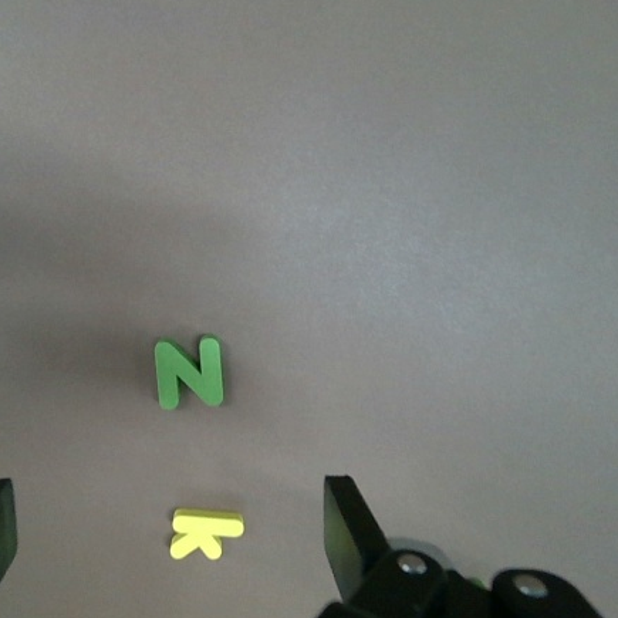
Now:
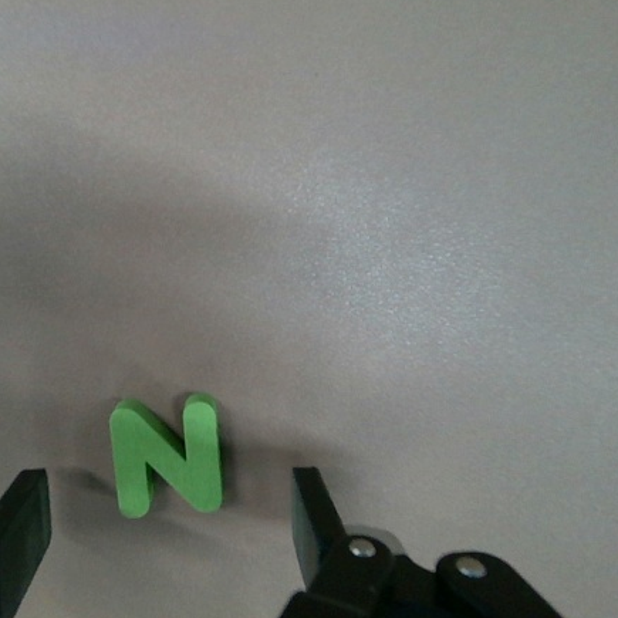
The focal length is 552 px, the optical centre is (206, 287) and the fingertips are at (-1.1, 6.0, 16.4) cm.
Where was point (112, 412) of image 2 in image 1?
[154, 344]
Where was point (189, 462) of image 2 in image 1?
[203, 375]
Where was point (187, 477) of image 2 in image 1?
[201, 384]
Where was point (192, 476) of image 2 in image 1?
[205, 384]
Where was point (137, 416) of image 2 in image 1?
[171, 347]
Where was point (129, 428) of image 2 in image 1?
[167, 354]
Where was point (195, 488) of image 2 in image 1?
[207, 391]
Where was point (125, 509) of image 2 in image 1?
[163, 404]
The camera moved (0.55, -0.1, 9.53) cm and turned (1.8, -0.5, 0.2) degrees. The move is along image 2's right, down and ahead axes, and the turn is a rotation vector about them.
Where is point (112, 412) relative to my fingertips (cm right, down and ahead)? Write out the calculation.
Match in image 1: (154, 344)
Lens distortion: small
Corrected for the turn = (154, 344) rotated by (-1.8, 0.5, -0.2) degrees = (159, 362)
Parallax in y = 362 - 412 = -50 px
Pixels from centre = 362 - 287 = 75 px
Depth = (focal length * move down - pixels from centre * move ahead) / parallax = (552 * (-0.1) - 75 * 9.53) / (-50) = (-55.2 - 714.75) / (-50) = -769.95 / (-50) = 15.4 cm
Right of the camera = (x - centre x) * depth / focal length = (112 - 206) * 15.4 / 552 = -2.6 cm
Down from the camera = (y - centre y) * depth / focal length = (412 - 287) * 15.4 / 552 = 3.5 cm
Offset = (right, down, depth) - fingertips = (-2.6, 3.5, 15.4) - (-1.1, 6.0, 16.4) = (-1.5, -2.5, -1.0) cm
Between the fingers? no
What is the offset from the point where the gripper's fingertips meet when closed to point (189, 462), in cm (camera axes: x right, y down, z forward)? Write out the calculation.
Match in image 1: (203, 375)
Lens distortion: small
Corrected for the turn = (203, 375) rotated by (-1.8, 0.5, -0.2) degrees = (208, 393)
Parallax in y = 393 - 462 = -69 px
Pixels from centre = 393 - 287 = 106 px
Depth = (focal length * move down - pixels from centre * move ahead) / parallax = (552 * (-0.1) - 106 * 9.53) / (-69) = (-55.2 - 1010.18) / (-69) = -1065.38 / (-69) = 15.4 cm
Right of the camera = (x - centre x) * depth / focal length = (189 - 206) * 15.4 / 552 = -0.5 cm
Down from the camera = (y - centre y) * depth / focal length = (462 - 287) * 15.4 / 552 = 4.9 cm
Offset = (right, down, depth) - fingertips = (-0.5, 4.9, 15.4) - (-1.1, 6.0, 16.4) = (0.6, -1.1, -1.0) cm
Between the fingers? maybe
